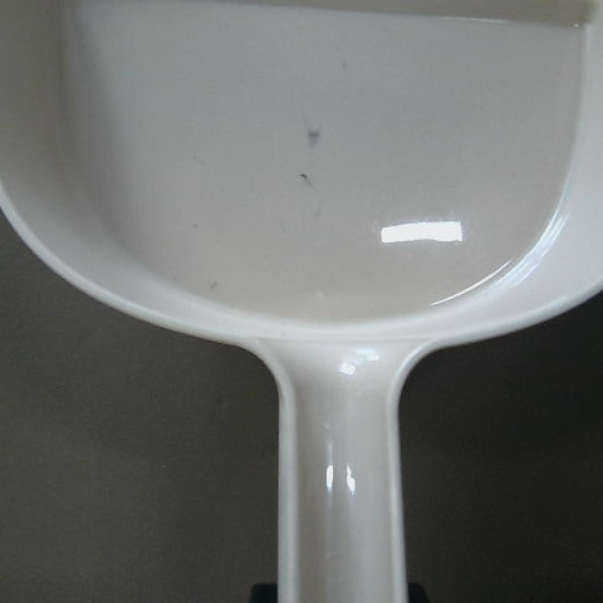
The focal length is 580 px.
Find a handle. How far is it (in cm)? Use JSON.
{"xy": [342, 549], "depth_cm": 13.3}
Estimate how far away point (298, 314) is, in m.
0.208
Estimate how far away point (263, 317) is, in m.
0.202
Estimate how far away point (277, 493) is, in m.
0.266
